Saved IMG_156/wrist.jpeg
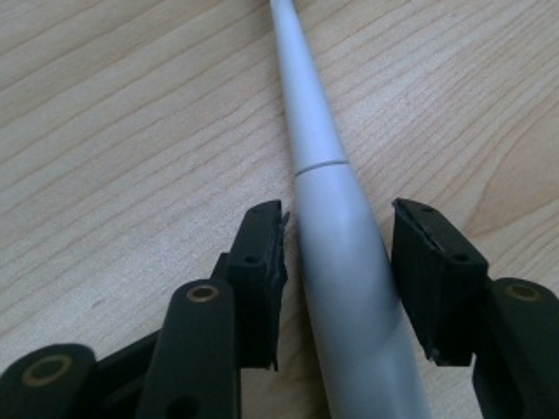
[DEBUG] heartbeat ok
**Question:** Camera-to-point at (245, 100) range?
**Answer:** 0.123 m.

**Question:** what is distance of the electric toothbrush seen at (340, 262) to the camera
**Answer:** 0.086 m.

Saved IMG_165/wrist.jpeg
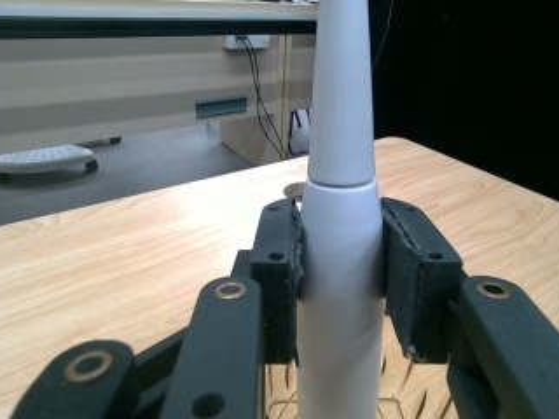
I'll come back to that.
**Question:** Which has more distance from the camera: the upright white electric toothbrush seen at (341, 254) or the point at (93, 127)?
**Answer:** The point at (93, 127).

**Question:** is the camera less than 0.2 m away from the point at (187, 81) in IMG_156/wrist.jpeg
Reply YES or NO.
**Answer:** YES.

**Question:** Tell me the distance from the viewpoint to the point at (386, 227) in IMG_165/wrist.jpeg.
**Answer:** 0.095 m.

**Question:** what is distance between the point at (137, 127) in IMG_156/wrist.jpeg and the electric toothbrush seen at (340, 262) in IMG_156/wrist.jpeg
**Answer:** 0.077 m.

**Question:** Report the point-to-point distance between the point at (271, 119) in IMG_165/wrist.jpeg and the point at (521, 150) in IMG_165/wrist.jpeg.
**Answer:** 0.928 m.

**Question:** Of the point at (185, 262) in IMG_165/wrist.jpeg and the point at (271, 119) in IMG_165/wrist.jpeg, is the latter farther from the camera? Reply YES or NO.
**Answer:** YES.

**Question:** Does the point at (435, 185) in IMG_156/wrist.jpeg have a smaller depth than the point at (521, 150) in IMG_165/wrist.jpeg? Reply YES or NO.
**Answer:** YES.

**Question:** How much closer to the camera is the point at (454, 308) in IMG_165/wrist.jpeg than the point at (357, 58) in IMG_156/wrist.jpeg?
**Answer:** 0.053 m.

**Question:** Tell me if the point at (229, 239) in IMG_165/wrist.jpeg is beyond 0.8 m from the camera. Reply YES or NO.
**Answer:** NO.

